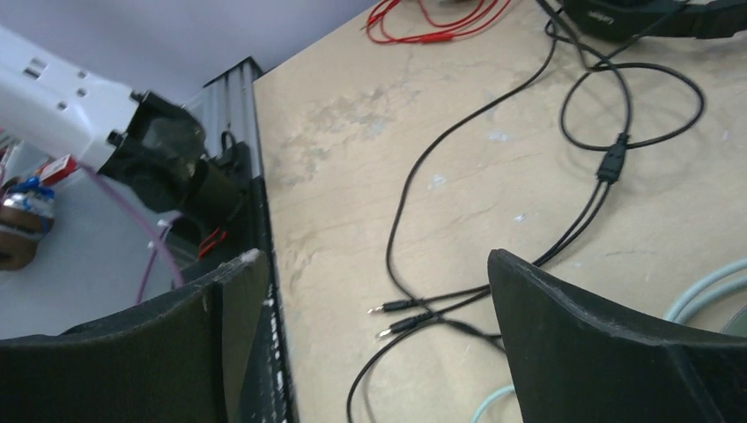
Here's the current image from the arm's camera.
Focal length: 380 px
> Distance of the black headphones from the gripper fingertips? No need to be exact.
314 millimeters
